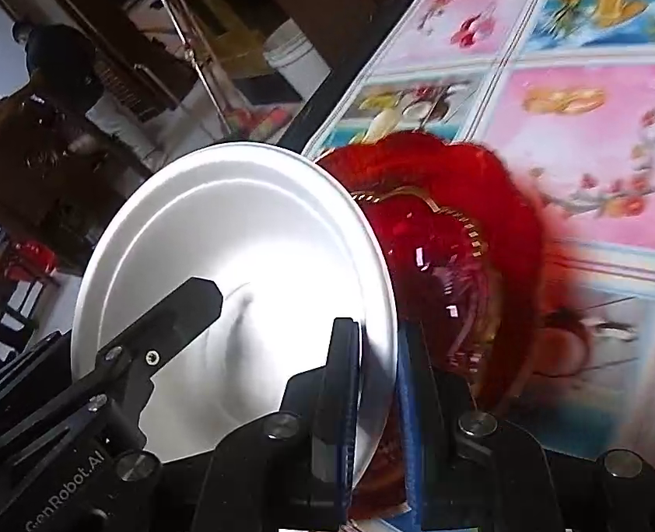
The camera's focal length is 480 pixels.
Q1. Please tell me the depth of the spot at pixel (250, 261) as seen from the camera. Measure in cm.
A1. It's 18.2 cm away.

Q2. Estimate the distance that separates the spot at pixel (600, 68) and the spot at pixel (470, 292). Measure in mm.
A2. Straight line: 178 mm.

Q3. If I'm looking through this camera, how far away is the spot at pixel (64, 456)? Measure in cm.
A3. Its depth is about 10.3 cm.

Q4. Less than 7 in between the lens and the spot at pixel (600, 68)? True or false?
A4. false

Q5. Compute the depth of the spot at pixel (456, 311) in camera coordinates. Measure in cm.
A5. About 19.1 cm from the camera.

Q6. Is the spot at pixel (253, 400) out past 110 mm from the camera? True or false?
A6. true

